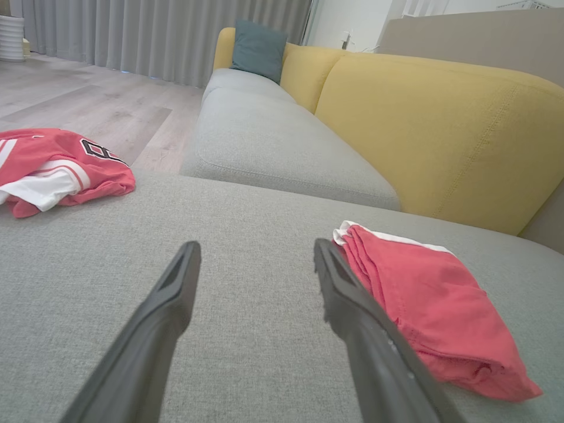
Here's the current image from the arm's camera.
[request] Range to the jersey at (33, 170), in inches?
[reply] 12.0 in
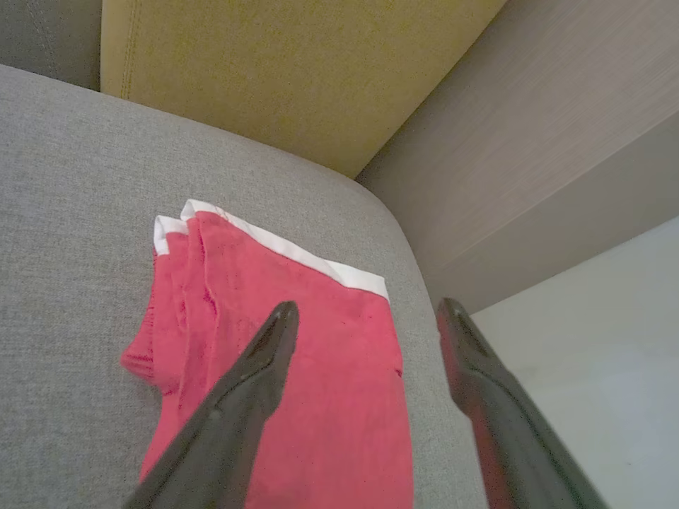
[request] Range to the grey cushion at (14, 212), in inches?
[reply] 6.9 in
